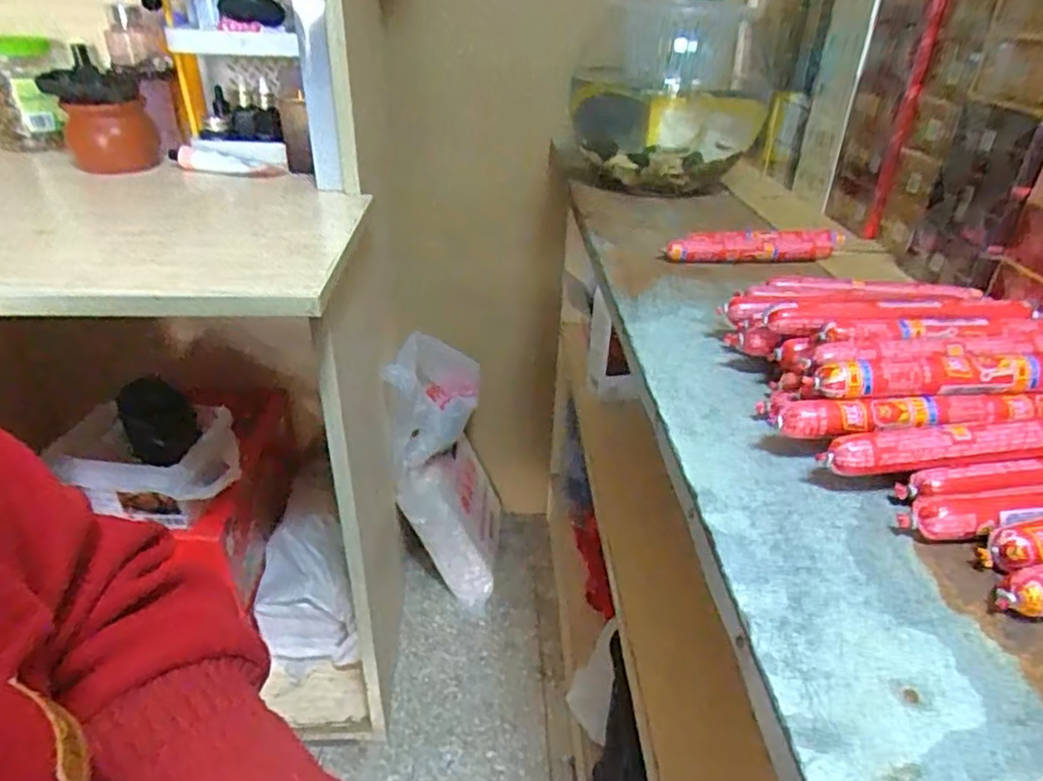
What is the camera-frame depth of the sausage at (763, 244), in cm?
61.1
